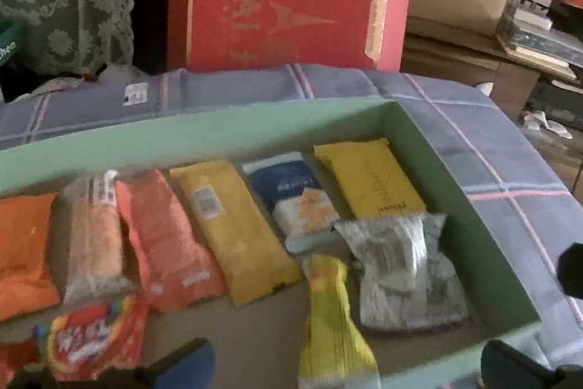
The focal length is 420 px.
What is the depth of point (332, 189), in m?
0.351
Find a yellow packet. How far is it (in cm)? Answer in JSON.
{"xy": [255, 264], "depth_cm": 28.7}
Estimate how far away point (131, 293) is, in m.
0.246
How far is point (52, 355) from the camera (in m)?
0.200
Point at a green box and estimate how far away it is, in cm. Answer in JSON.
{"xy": [261, 129], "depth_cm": 34.8}
